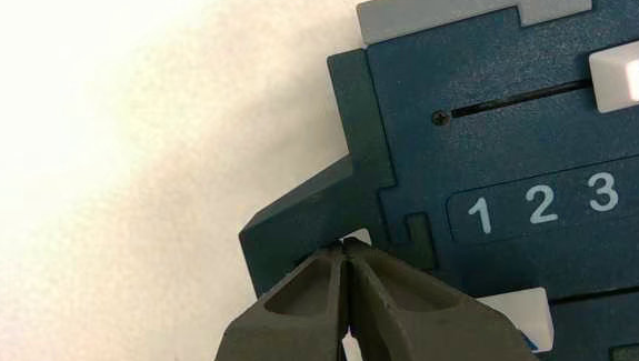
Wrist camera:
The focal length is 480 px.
<question>Does the spot at (268, 352) fall at a range of less than 5 cm from the camera?
A. No B. Yes</question>
<answer>A</answer>
<question>how much deeper in the frame is the spot at (445, 270) than the spot at (278, 313)
A. 5.4 cm B. 9.5 cm C. 16.9 cm D. 3.0 cm</question>
<answer>A</answer>
<question>Farther one, the spot at (301, 338) or the spot at (552, 234)?
A. the spot at (301, 338) B. the spot at (552, 234)</question>
<answer>B</answer>
<question>Would you say the spot at (595, 279) is behind the spot at (466, 324), depth-wise, from the camera's view?
A. No B. Yes</question>
<answer>B</answer>
<question>Find the real distance, not the image one, between the spot at (445, 270) and the spot at (278, 313).
A. 7.0 cm B. 10.1 cm</question>
<answer>A</answer>
